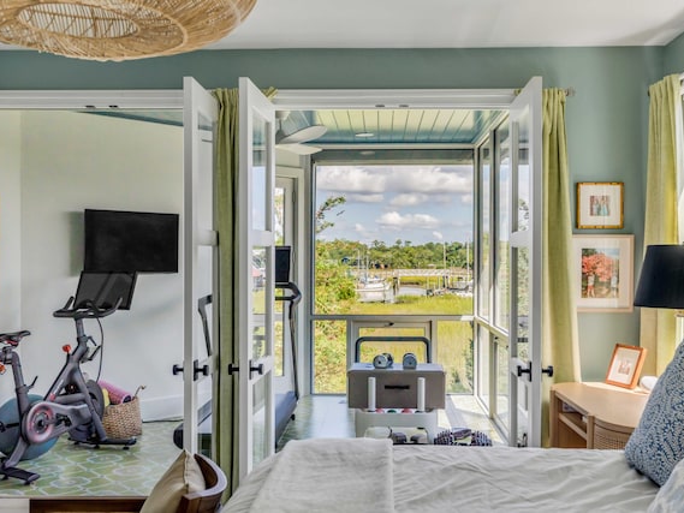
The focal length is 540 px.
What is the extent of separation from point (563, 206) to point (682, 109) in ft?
2.51

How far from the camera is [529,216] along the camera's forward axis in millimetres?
2529

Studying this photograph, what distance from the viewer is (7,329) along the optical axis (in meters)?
4.24

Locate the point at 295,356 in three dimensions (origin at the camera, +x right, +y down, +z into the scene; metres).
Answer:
(-0.44, 0.94, 5.10)

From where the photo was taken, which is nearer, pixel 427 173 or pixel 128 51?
pixel 128 51

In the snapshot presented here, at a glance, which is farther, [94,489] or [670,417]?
[94,489]

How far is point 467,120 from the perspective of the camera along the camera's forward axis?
4490mm

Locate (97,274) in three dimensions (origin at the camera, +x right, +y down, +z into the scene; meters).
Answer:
(-1.95, 0.14, 4.38)

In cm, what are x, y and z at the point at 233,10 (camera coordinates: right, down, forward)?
(-29, -65, 144)

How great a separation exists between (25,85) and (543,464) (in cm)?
327

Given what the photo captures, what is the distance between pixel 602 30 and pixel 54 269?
14.0 feet

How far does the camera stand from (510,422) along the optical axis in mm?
2977

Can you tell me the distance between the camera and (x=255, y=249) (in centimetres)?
280

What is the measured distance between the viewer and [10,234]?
13.9 feet

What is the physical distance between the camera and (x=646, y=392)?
8.70ft

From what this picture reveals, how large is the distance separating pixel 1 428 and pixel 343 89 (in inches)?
126

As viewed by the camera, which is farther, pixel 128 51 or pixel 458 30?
pixel 458 30

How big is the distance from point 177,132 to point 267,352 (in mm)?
2723

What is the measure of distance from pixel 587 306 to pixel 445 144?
286cm

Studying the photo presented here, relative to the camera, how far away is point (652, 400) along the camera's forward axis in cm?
171

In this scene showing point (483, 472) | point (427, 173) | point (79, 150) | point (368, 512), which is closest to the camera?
point (368, 512)

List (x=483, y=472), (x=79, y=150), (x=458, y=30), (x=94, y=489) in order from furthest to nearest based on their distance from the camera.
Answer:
(x=79, y=150), (x=94, y=489), (x=458, y=30), (x=483, y=472)

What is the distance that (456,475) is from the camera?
66.5 inches
